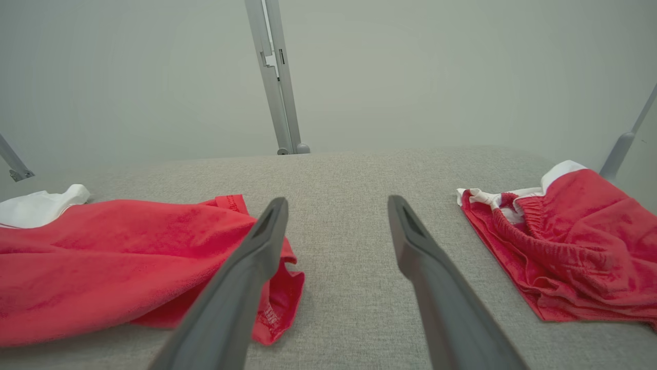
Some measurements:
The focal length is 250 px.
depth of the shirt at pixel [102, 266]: 20 cm
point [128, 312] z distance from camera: 17 cm
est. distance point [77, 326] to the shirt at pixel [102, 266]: 5 cm
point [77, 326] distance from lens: 17 cm
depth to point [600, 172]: 74 cm
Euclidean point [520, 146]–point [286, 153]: 69 cm
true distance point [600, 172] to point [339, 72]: 85 cm
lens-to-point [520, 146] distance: 72 cm
